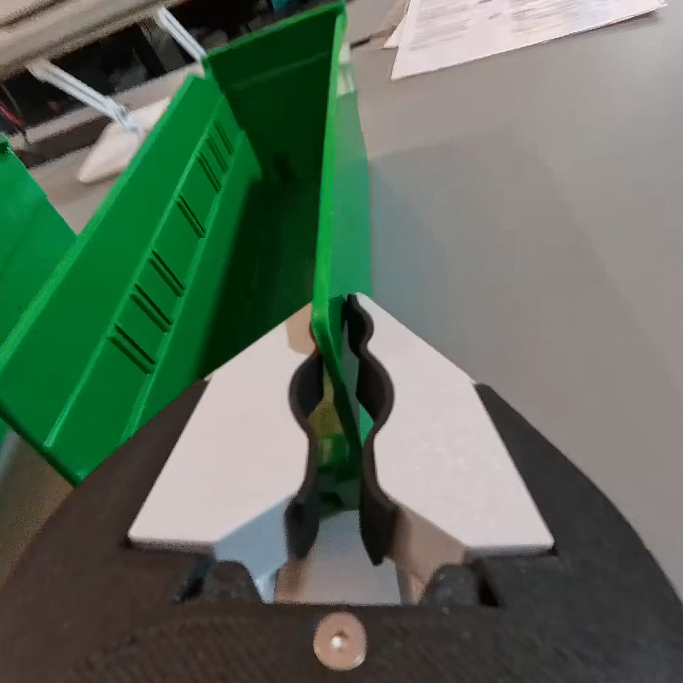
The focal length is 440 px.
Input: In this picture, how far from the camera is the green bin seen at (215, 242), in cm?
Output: 25.3
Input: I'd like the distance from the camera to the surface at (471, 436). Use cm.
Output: 8.1
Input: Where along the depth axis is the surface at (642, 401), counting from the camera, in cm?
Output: 17.5
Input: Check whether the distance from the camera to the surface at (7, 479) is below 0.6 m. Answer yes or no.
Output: yes
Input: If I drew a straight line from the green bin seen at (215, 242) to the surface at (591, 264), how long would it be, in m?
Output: 0.201
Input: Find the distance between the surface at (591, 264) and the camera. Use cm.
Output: 22.1
